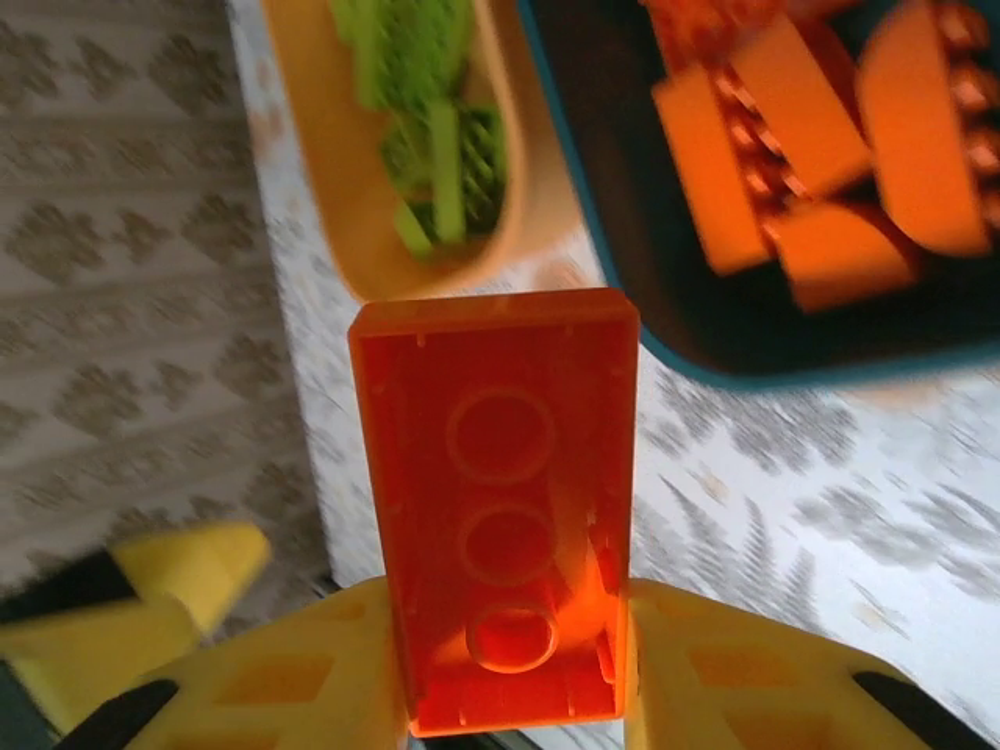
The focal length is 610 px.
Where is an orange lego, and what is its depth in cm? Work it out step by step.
Position in the image: (497, 399)
Opposite edges: (379, 521), (630, 504)
Size in pixels = sqrt((630 - 379)**2 + (521 - 504)**2) = 252 px
True size ~ 3.2 cm
Distance from the camera = focal length * true size / size in pixels = 610 * 3.2 / 252 = 7.7 cm
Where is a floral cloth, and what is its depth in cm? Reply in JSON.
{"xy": [838, 514], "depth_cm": 22.8}
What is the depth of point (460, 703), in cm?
8.7
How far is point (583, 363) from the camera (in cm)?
7.3
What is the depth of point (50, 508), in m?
0.534
